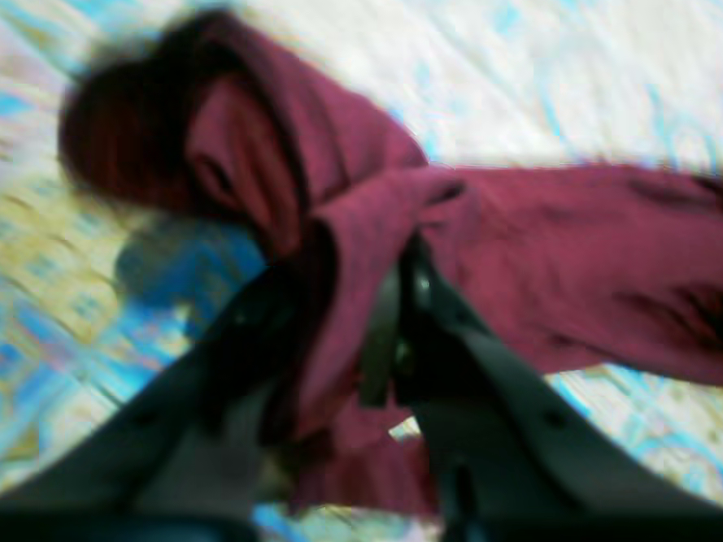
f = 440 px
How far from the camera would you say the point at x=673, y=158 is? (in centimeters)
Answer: 29.4 cm
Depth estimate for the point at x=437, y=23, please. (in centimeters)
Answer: 28.0 cm
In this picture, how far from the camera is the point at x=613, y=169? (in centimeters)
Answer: 26.7 cm
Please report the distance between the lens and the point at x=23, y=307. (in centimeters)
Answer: 20.7 cm
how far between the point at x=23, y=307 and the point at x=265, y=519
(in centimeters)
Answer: 15.2 cm
